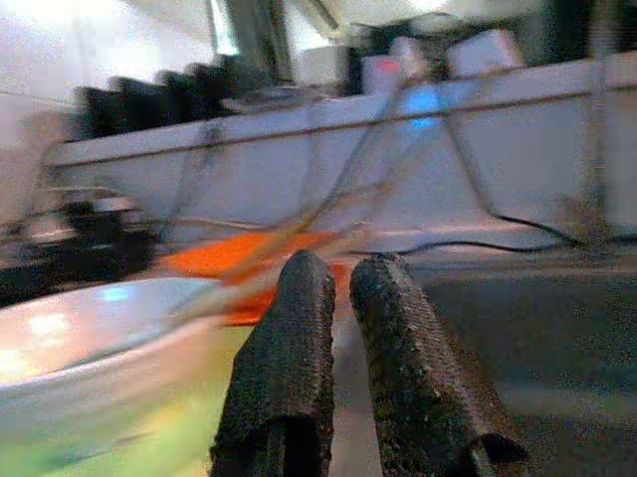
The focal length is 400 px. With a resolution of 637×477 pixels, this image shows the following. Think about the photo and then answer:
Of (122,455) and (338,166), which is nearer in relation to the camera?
(122,455)

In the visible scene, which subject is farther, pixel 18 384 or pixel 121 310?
pixel 121 310

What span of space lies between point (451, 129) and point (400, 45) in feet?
0.454

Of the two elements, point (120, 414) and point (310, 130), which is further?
point (310, 130)

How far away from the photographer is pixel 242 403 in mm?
61

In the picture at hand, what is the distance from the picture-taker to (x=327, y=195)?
0.586 m

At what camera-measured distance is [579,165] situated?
0.492 meters

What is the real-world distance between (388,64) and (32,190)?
643 mm

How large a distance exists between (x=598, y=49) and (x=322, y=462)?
534 millimetres

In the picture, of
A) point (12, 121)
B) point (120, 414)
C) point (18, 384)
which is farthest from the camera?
point (12, 121)

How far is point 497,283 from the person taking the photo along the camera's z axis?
1.520 ft

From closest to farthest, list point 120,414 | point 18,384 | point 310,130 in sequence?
point 18,384 → point 120,414 → point 310,130

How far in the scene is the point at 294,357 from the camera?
64 millimetres

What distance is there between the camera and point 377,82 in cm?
59.4

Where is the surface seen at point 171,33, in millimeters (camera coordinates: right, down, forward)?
(-387, -526, 1047)

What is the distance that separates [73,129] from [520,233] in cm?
80.6

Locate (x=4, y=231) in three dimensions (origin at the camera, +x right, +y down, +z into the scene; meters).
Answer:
(-0.499, -0.004, 0.634)

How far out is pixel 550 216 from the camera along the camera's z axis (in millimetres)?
512

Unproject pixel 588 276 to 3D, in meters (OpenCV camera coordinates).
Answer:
(0.298, 0.048, 0.443)

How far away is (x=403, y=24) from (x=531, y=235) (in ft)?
1.127

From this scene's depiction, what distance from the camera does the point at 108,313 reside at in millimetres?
276

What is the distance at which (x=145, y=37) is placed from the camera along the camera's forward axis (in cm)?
96.0
